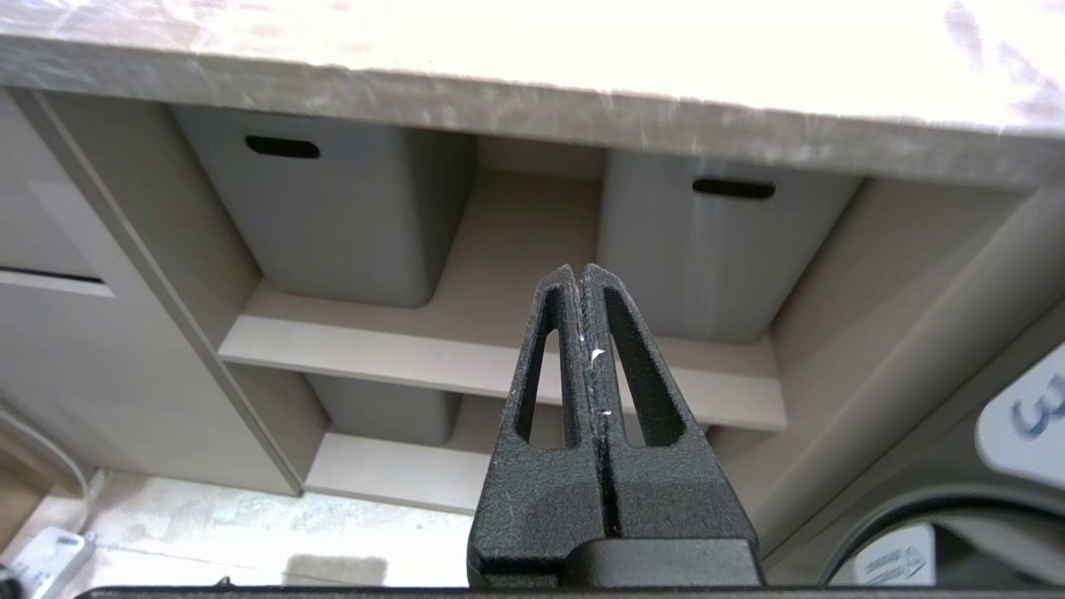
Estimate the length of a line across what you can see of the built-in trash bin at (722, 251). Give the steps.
True size ≈ 22.6 cm
Endpoints: (599, 237), (808, 261)
Size in the image = √((808 − 599)² + (261 − 237)²) = 210 px
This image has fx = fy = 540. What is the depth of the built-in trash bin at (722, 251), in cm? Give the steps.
Distance from the camera = focal length × true size / size in the image = 540 × 22.6 / 210 = 58.1 cm
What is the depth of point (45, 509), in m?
0.963
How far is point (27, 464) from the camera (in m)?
0.918
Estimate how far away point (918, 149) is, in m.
0.307
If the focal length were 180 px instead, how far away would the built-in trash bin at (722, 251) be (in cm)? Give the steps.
Distance from the camera = focal length × true size / size in the image = 180 × 22.6 / 210 = 19.4 cm
